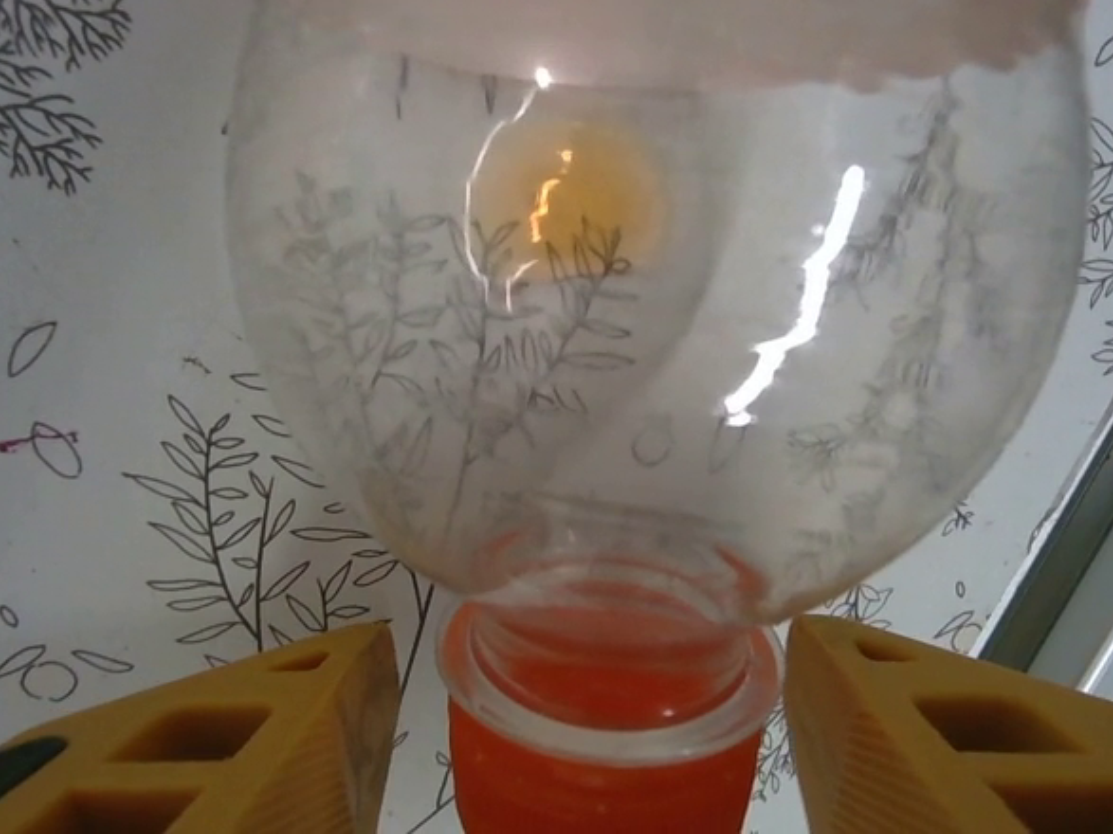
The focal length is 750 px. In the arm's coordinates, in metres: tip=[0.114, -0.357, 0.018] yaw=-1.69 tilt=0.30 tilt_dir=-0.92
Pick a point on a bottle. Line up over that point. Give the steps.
Bottle: at (653, 245)
Where the gripper would land: (590, 657)
Offset right in the image ≈ 0.011 m
Offset up in the image ≈ 0.050 m
Image right, in the arm's axes = (cos(yaw), sin(yaw)) = (cos(-1.69), sin(-1.69)) = (-0.119, -0.993)
Image up, in the arm's axes = (-sin(yaw), cos(yaw)) = (0.993, -0.119)
Move = offset right · image right + offset up · image up = 0.011 · (-0.119, -0.993) + 0.050 · (0.993, -0.119) = (0.048, -0.017) m
New position = tip + move = (0.114, -0.357) + (0.048, -0.017) = (0.162, -0.374) m
Distance to move = √(0.048² + (-0.017)²) = 0.051 m
Lined up before moving (within 0.02 m)? 0.051 ≥ 0.02, so no
